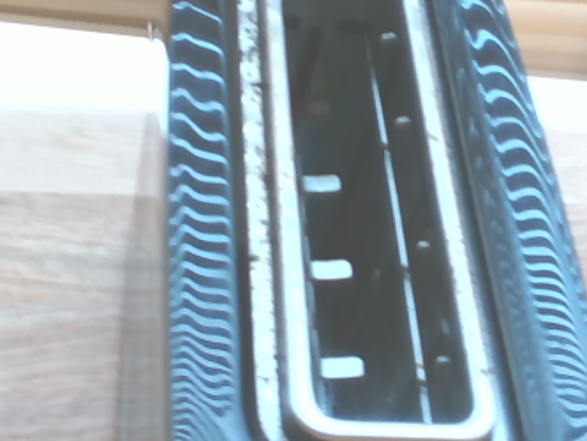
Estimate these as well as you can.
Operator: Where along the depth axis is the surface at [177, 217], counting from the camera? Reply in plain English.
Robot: 20.1 cm from the camera.
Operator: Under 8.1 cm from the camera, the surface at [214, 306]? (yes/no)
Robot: no
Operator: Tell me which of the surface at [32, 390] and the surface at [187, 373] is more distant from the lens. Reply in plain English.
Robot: The surface at [32, 390] lies farther out.
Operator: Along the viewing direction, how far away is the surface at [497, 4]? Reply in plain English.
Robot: 25.3 cm, roughly.
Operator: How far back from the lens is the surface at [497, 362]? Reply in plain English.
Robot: It's 19.8 cm away.
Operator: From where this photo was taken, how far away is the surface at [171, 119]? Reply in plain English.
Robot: Maybe 21.4 cm.
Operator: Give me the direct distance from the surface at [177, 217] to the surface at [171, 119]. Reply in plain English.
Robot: ~2.4 cm
